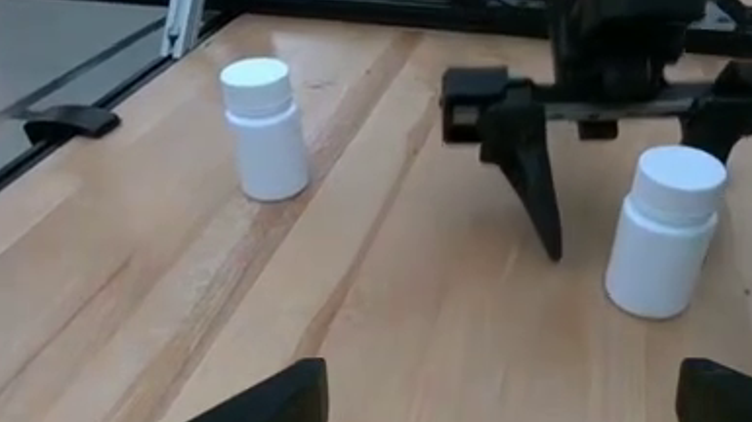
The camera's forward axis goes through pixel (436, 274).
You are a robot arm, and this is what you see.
Measured from the gripper fingertips, where does the bottle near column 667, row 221 sit? Use millimeters and the camera axes x forward, y left, z up, and give x, y, z. Answer: [152, -83, 41]
